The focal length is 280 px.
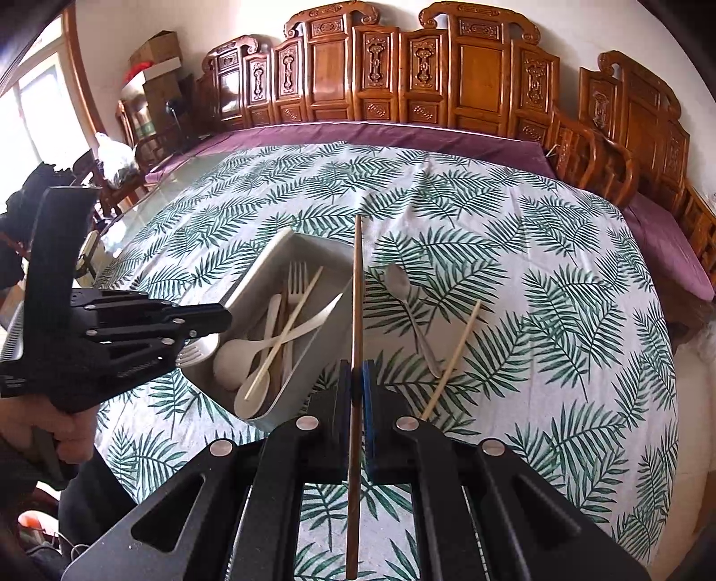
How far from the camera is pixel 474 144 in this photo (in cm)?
81.8

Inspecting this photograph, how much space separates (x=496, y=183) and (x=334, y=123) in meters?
0.939

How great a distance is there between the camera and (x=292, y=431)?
0.243 ft

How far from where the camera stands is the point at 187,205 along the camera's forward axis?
537 millimetres

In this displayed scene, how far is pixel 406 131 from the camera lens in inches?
36.34

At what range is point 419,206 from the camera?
0.414 m

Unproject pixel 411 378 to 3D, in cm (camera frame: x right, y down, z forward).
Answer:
(5.2, 7.3, 25.1)

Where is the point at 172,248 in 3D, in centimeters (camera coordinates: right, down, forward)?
(-34.9, -10.2, 43.3)

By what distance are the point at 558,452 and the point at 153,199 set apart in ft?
3.343

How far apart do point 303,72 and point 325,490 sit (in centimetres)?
156.2

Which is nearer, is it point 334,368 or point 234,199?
point 334,368

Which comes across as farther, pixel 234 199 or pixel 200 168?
pixel 200 168

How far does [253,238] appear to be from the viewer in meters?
0.409

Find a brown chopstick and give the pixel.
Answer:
(357, 286)

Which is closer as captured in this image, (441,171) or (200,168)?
(441,171)

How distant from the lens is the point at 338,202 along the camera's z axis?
1.450ft

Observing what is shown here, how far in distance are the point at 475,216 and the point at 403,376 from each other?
28.1 cm

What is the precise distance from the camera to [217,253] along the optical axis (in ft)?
1.309
